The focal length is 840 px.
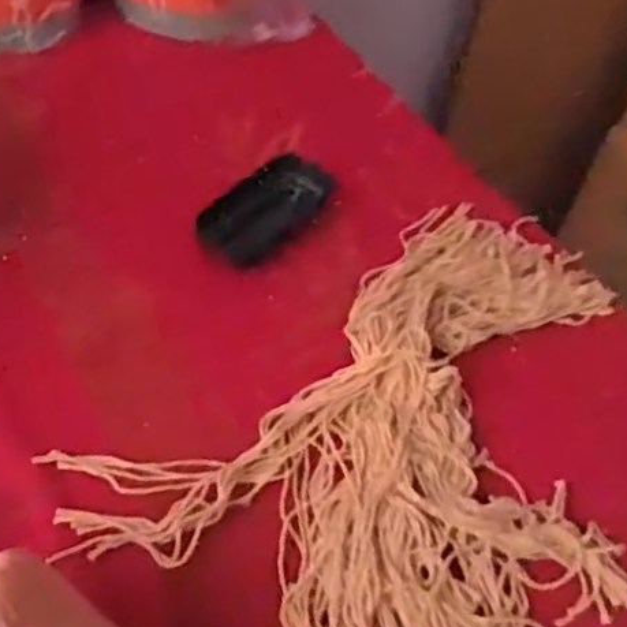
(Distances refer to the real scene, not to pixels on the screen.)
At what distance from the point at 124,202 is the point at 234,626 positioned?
1.127 feet

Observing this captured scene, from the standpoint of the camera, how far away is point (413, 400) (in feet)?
1.603

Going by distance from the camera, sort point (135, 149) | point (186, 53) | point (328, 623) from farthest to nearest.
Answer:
point (186, 53) → point (135, 149) → point (328, 623)

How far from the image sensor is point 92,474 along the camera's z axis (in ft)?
1.473

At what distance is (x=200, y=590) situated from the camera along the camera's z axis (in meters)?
0.417

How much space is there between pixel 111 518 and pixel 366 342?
18.3 cm

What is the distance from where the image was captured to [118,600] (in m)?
0.404

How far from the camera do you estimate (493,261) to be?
58.9cm

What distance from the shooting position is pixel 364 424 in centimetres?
48.0

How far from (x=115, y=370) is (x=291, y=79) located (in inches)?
12.51

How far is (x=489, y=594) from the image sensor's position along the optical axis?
1.428 ft

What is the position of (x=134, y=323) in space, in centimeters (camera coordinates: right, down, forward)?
(-12.1, 0.7, 56.1)

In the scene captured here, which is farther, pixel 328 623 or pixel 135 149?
pixel 135 149

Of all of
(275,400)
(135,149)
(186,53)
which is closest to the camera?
(275,400)

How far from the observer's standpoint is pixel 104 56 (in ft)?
2.400

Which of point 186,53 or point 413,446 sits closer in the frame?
point 413,446

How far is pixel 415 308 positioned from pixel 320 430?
104mm

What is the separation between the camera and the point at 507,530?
0.459m

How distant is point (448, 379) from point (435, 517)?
3.36 inches

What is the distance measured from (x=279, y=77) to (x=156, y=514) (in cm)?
41.9

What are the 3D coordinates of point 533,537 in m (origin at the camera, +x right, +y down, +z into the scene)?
(0.113, 0.117, 0.452)

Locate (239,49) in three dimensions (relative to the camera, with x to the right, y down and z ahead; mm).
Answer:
(-66, -233, 746)

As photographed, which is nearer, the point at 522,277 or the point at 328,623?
the point at 328,623
